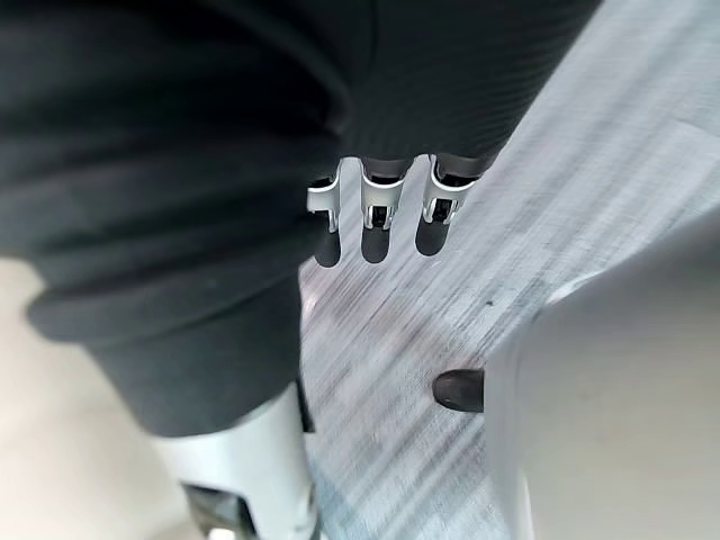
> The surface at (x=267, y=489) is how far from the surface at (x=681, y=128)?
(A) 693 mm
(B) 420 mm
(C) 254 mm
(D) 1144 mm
(A)
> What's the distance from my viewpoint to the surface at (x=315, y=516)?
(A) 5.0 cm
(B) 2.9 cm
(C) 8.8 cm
(C)
